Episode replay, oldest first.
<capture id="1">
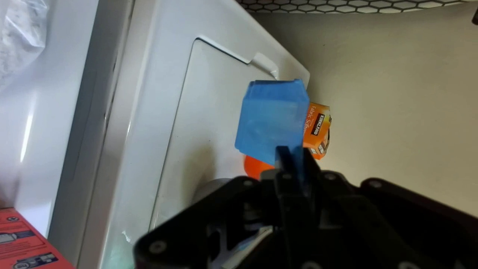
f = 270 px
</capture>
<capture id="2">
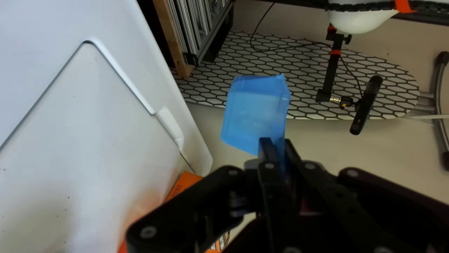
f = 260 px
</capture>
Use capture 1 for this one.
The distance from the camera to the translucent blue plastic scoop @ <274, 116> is 0.177 metres.
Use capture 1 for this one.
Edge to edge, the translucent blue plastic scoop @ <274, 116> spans 0.044 metres.
